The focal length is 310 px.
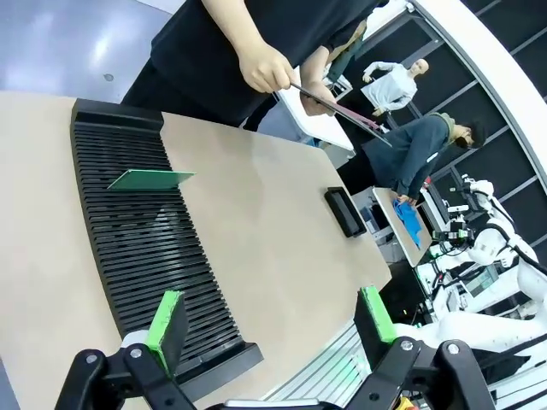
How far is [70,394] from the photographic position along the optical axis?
0.070 meters

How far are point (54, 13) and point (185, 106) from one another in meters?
2.154

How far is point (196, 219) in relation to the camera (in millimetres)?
550

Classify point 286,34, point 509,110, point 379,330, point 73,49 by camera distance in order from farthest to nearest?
point 509,110 > point 73,49 > point 286,34 > point 379,330

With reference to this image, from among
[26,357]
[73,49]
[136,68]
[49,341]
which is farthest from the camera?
[136,68]

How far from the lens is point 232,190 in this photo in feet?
2.213

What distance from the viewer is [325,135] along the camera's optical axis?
4.726ft

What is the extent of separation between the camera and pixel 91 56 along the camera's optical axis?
1783mm

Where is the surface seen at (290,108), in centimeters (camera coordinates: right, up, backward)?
(7.5, 43.5, -128.8)

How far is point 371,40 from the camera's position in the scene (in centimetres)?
445.6

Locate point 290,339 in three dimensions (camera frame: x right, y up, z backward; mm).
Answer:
(34, -252, -566)

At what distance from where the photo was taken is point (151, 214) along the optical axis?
1.490ft

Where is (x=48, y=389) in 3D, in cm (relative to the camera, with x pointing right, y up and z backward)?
(-24.2, -19.5, -22.8)

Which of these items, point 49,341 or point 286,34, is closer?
point 49,341

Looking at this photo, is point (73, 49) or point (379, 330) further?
point (73, 49)

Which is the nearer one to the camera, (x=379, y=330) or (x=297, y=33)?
(x=379, y=330)

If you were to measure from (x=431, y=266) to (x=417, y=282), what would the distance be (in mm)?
222

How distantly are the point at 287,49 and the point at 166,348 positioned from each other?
2.397 feet

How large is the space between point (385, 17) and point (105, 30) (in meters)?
4.129

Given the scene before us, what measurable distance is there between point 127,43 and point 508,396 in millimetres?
4669

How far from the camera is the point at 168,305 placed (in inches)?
4.90

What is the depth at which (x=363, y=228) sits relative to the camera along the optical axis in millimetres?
1063

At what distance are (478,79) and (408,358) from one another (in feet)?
16.846
